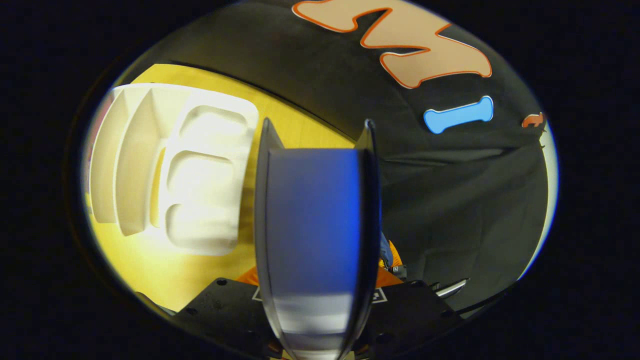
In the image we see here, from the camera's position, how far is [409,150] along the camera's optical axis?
2.061ft

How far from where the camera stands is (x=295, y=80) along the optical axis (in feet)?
1.081

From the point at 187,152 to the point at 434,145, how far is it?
30.31 inches

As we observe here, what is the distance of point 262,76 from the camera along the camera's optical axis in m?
0.315

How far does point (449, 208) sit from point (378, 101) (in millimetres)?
769

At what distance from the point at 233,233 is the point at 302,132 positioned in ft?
1.238

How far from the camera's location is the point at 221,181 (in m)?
0.170

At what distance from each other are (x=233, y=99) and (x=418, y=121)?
52.2 cm

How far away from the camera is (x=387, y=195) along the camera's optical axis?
983mm

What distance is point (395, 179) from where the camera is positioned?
0.940 meters

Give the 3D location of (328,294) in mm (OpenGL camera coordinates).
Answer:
(4, -65, -63)

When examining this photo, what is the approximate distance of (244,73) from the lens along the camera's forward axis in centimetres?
30.0

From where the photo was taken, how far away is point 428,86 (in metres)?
0.257

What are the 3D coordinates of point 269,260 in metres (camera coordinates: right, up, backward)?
(-0.024, -0.042, -0.065)

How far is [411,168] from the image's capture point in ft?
2.730

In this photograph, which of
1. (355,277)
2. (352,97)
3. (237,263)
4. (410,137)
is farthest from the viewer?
(410,137)

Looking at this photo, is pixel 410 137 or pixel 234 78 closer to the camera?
pixel 234 78

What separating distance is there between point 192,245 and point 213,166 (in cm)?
12.0

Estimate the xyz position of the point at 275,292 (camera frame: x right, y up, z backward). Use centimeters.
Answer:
(-2.3, -6.4, -6.2)

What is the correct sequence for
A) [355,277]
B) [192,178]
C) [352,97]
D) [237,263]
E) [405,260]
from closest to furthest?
[355,277]
[192,178]
[237,263]
[352,97]
[405,260]

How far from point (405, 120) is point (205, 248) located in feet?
1.996

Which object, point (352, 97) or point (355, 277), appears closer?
point (355, 277)

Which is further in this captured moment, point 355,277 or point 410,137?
point 410,137
